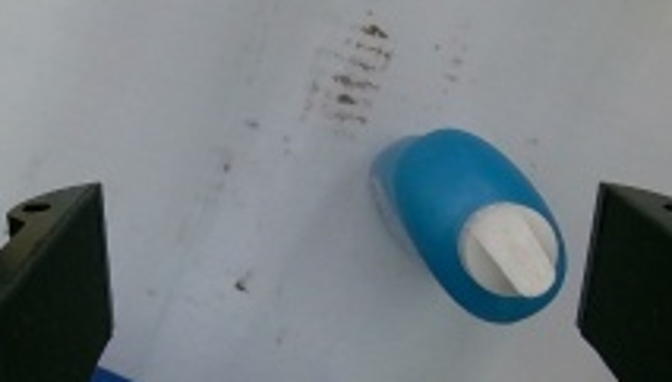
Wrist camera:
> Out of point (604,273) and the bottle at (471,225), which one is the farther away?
bottle at (471,225)
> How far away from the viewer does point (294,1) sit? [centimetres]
43.1
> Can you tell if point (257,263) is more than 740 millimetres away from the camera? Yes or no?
no
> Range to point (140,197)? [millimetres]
433
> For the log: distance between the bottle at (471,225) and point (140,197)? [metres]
0.252
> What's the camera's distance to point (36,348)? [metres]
0.078
